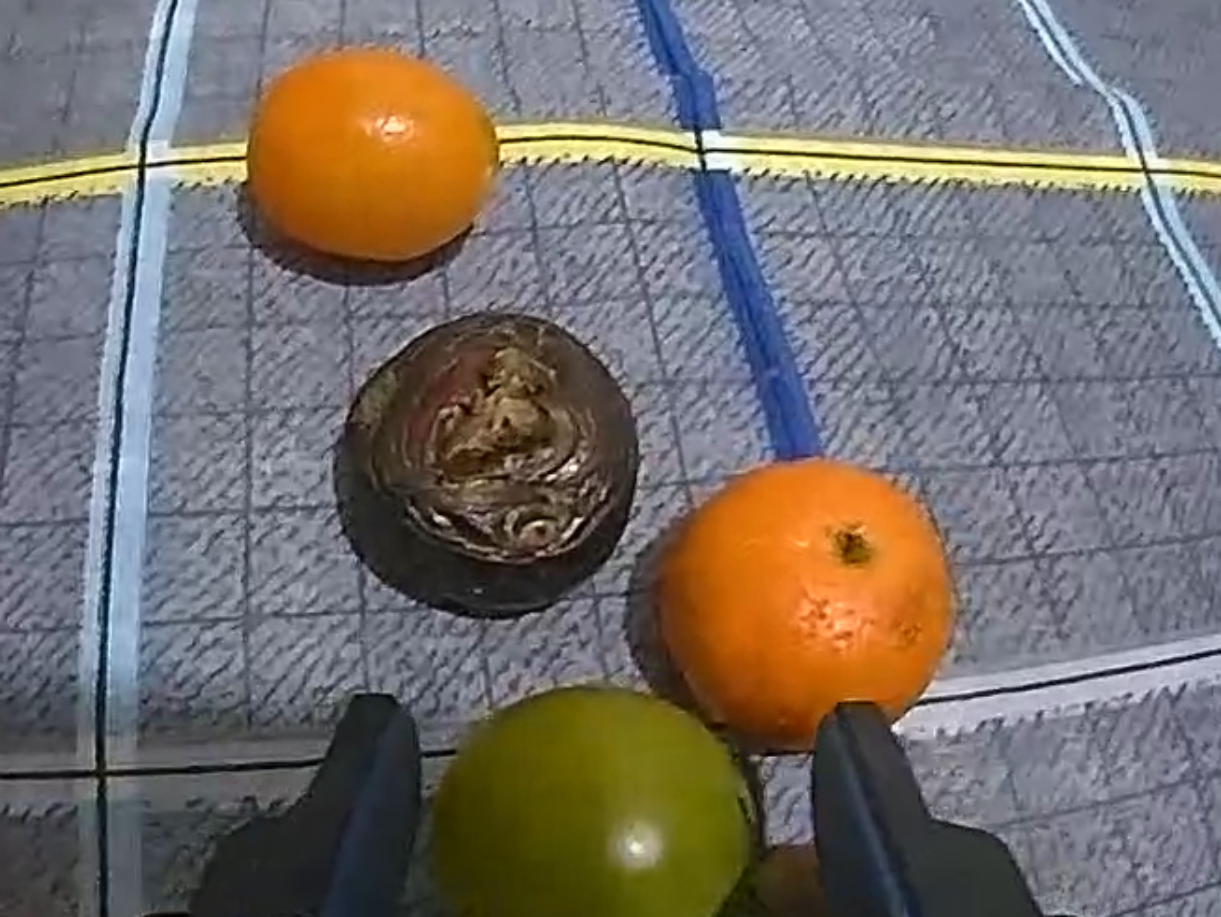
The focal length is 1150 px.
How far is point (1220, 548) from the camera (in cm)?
17.9
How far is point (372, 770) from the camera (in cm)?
10.1
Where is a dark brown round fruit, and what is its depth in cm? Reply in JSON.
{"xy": [488, 460], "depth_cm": 14.2}
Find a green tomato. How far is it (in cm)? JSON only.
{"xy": [594, 850], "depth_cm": 10.8}
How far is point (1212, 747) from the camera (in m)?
0.157
